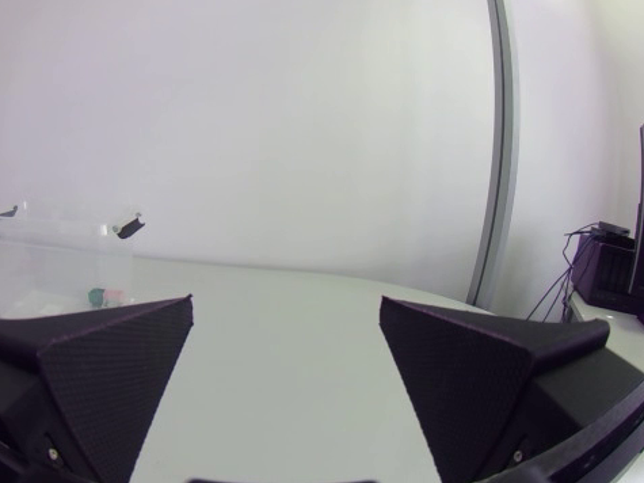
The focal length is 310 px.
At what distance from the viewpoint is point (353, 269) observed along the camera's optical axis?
2.839 ft

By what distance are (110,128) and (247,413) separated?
76.8 centimetres

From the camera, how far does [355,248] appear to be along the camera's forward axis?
2.797 feet

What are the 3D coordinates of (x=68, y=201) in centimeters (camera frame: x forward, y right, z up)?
(65.4, -71.6, 10.6)

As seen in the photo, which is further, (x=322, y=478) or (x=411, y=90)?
(x=411, y=90)

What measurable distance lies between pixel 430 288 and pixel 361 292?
34.2 cm

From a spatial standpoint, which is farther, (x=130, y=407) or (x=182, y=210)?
(x=182, y=210)

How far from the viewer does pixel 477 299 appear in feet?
2.302

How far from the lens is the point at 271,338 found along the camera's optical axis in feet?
1.523

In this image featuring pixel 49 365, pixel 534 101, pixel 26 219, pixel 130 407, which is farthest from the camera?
pixel 534 101

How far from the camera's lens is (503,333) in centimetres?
5.4

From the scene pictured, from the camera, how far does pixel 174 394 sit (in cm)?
29.5

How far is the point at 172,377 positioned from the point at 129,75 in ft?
2.476

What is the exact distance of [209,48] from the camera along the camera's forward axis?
647mm

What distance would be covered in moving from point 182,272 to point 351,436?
556mm

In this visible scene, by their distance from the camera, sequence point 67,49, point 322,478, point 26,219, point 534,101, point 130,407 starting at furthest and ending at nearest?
point 534,101, point 67,49, point 26,219, point 322,478, point 130,407

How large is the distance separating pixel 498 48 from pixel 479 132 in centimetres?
31.7

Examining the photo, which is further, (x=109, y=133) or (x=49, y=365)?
(x=109, y=133)

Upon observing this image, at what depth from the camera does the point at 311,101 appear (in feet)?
2.415

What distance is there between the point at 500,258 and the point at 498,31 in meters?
0.572

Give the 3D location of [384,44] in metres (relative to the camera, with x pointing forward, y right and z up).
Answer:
(0.733, 0.191, 0.552)

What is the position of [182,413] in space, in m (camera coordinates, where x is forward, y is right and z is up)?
(0.269, -0.144, -0.187)

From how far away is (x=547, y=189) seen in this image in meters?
1.001
